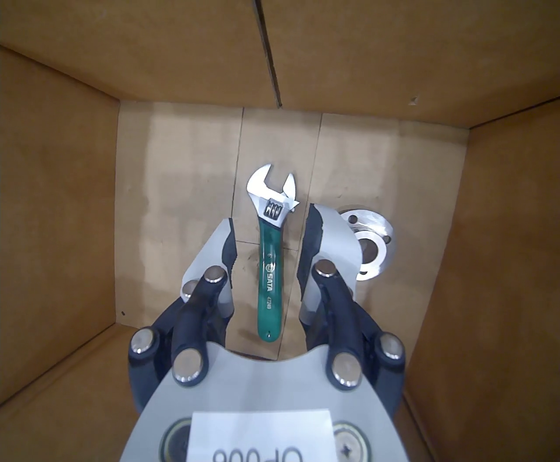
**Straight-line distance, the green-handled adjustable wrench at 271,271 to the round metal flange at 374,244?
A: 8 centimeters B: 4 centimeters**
A

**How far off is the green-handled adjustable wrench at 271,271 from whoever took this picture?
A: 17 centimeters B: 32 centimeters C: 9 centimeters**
A

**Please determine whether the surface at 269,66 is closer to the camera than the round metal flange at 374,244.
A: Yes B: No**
A

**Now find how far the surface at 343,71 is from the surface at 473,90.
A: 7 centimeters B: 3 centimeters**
A

